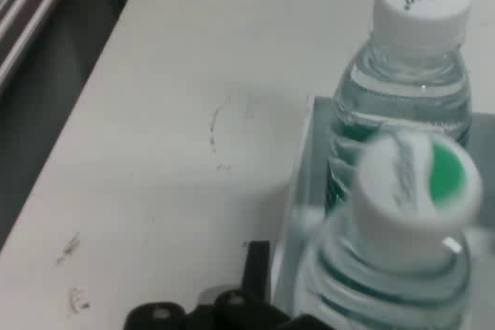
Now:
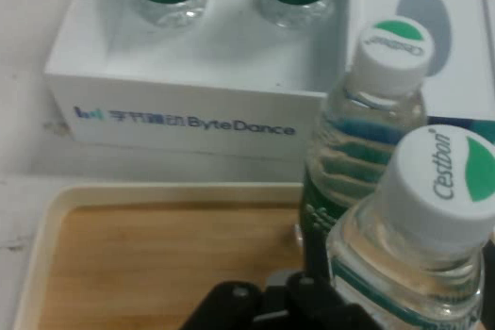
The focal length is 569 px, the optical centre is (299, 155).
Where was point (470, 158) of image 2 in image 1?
moved
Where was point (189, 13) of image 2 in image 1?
hidden
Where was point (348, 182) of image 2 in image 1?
out of view
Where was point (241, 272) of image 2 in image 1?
out of view
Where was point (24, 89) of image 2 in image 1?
out of view
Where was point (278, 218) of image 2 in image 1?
out of view
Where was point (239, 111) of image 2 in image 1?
out of view
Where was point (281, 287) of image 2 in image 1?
on the gripper
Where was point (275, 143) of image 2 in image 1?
out of view
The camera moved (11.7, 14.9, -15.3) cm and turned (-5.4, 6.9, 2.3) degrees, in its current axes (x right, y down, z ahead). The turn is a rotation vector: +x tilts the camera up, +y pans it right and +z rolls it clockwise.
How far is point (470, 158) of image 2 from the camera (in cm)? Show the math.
Same point in image 1: it moved, so can't triangulate
Depth by eye: about 14.9 cm
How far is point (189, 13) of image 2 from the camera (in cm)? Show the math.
Same point in image 1: hidden, so can't triangulate
Depth by eye: about 47.6 cm
